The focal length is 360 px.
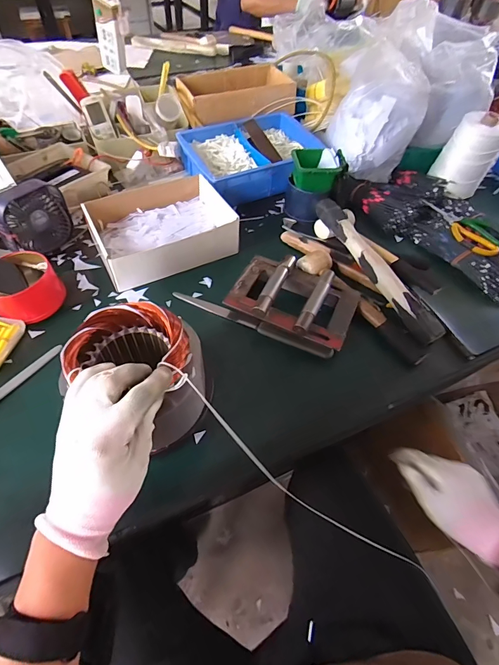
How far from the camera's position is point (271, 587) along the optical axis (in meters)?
1.031

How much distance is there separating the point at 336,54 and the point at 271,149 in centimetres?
39.3

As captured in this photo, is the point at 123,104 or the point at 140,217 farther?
the point at 123,104

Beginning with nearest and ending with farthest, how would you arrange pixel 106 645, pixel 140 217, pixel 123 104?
pixel 106 645 < pixel 140 217 < pixel 123 104

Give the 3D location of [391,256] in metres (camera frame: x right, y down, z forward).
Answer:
(0.254, -0.138, 0.643)

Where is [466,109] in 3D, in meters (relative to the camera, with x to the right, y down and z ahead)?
(0.469, -0.483, 0.763)

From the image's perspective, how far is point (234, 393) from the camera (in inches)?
22.83

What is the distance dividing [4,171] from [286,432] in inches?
27.26

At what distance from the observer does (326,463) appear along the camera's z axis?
0.688 metres

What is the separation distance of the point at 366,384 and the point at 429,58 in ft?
2.504

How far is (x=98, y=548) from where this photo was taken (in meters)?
0.300

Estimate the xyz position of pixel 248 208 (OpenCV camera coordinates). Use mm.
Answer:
(-2, -276, 782)

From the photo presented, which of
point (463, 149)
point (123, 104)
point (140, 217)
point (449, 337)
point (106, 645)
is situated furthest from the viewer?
point (123, 104)

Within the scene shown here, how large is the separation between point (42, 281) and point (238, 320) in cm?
31.4

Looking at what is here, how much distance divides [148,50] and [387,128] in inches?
45.91

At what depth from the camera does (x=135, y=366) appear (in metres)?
0.332

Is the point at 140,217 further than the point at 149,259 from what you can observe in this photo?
Yes

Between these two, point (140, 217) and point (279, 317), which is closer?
point (279, 317)

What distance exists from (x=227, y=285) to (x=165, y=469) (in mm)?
320

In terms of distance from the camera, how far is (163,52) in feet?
4.477

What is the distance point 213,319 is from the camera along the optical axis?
0.597 m

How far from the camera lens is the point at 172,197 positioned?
72.3 cm

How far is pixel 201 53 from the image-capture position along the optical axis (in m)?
1.367
